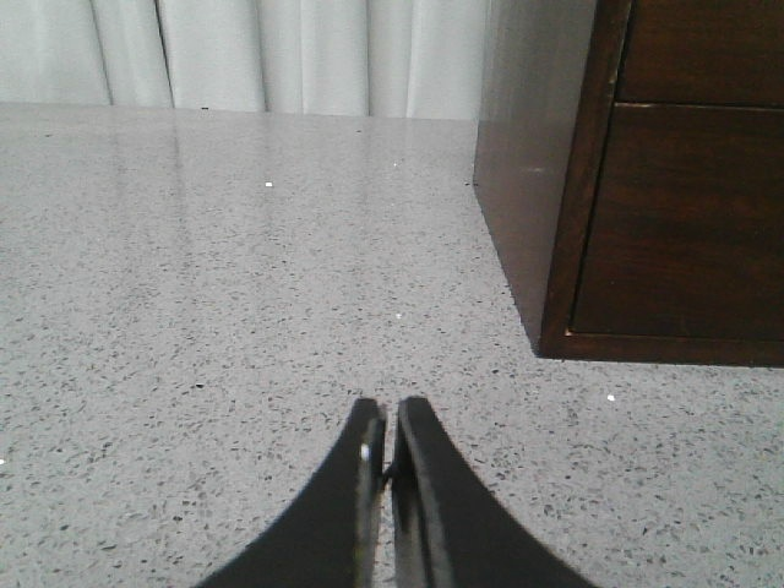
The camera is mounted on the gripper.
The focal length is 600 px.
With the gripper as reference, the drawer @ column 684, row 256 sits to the right.
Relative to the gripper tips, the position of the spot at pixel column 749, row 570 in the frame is lower.
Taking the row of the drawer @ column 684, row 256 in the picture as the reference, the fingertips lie below it.
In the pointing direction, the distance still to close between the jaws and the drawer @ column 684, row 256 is 13.7 centimetres.
